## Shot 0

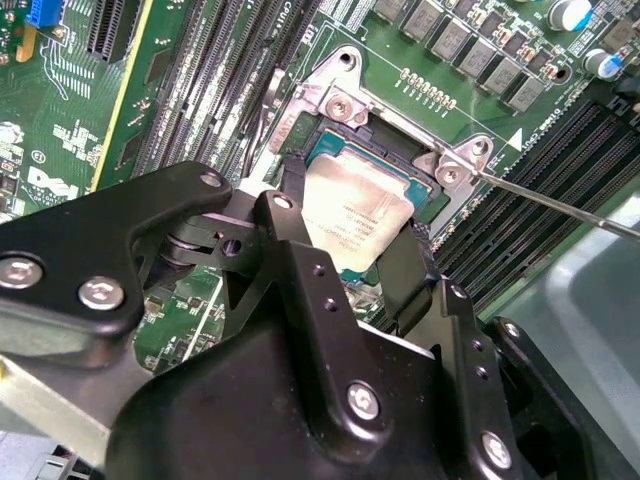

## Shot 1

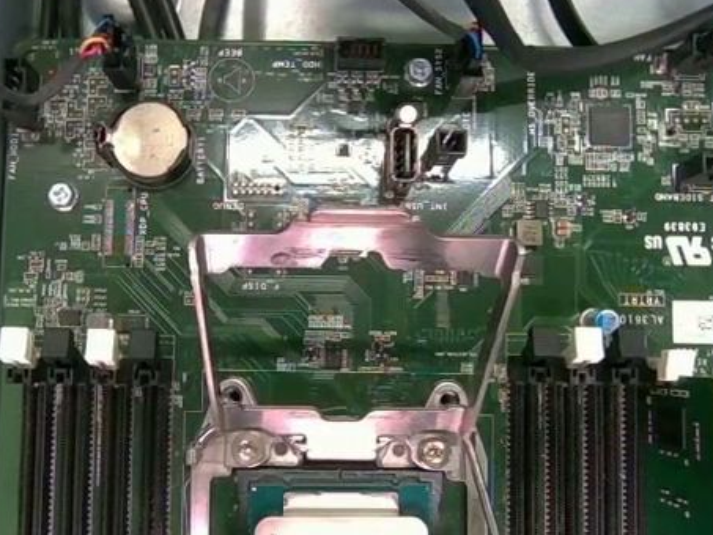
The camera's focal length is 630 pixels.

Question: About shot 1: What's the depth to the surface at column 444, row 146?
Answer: 16.5 centimeters

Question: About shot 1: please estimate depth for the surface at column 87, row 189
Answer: 16.3 centimeters

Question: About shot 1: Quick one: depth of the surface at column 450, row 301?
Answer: 16.7 centimeters

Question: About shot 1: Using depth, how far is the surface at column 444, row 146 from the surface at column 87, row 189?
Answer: 9.4 centimeters

